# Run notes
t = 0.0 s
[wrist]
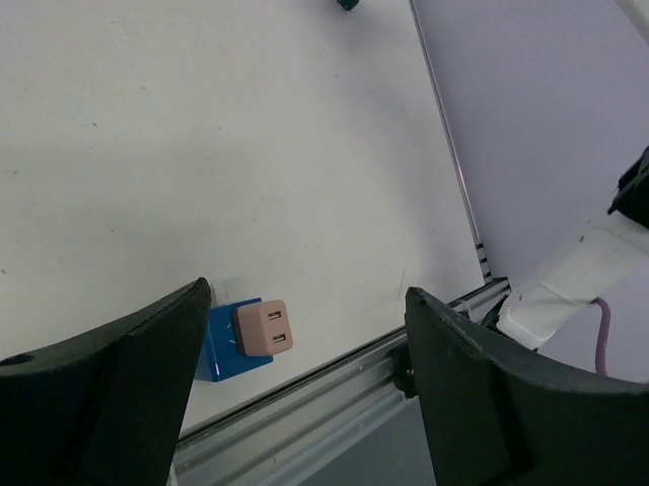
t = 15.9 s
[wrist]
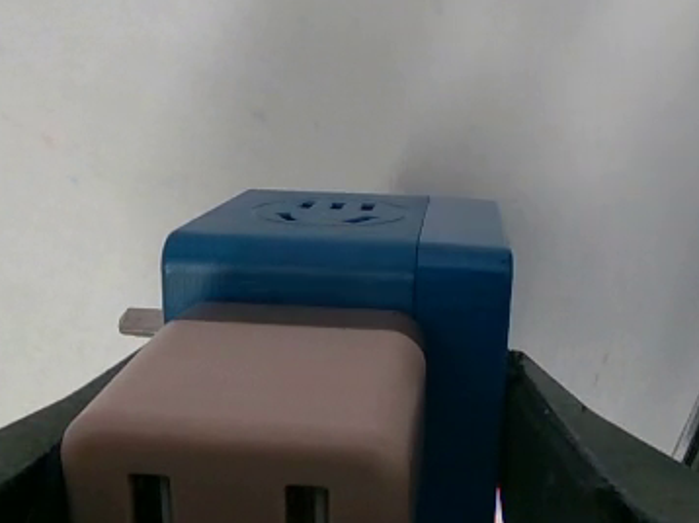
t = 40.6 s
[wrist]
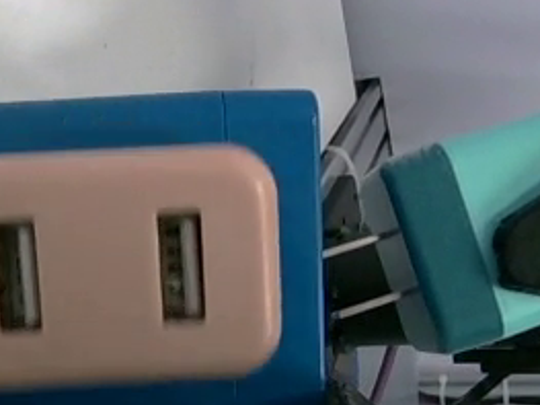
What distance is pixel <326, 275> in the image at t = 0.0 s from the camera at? 49.0 centimeters from the camera.
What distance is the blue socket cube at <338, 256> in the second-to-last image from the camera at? About 12.4 centimeters.
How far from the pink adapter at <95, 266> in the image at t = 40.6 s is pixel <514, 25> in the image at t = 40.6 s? Close to 61.7 centimeters.
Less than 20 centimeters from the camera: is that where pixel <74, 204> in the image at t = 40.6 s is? Yes.
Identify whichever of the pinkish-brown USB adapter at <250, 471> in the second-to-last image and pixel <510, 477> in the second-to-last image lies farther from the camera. Looks like pixel <510, 477> in the second-to-last image.
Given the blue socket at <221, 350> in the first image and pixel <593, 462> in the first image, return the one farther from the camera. The blue socket at <221, 350> in the first image.
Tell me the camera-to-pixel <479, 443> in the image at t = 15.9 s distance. Pixel <479, 443> in the image at t = 15.9 s sits about 12.7 centimeters away.
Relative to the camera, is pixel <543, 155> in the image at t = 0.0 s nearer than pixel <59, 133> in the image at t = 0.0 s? No.
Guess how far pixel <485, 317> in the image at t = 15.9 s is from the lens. It's 12.2 centimeters away.
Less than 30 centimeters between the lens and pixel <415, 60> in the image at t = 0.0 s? No.
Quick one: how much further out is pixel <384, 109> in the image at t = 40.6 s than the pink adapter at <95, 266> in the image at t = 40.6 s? Roughly 61.2 centimeters.
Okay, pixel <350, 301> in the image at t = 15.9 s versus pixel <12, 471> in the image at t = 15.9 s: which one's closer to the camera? Looks like pixel <12, 471> in the image at t = 15.9 s.
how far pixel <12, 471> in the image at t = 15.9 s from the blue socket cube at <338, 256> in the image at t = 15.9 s About 5.9 centimeters apart.
